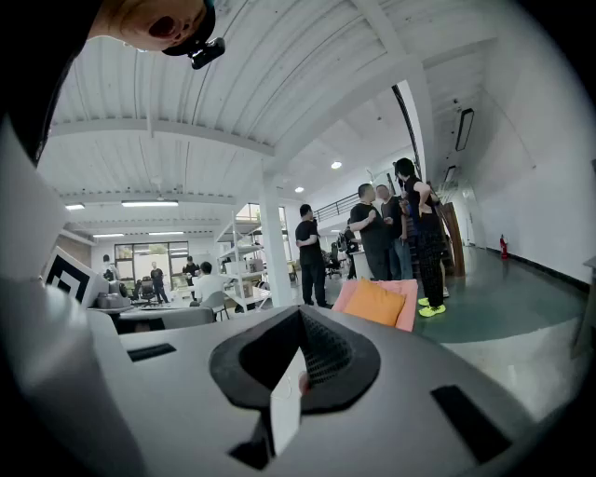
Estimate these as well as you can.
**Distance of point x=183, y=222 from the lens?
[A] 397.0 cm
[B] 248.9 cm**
[A] 397.0 cm

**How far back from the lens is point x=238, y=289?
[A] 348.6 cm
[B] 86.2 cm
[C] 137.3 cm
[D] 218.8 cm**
[D] 218.8 cm

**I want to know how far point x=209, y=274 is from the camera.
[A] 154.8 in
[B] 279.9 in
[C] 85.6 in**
[C] 85.6 in

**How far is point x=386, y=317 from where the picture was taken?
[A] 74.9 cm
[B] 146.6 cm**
[A] 74.9 cm

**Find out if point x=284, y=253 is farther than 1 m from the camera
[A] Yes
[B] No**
[A] Yes

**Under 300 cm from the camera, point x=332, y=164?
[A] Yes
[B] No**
[B] No

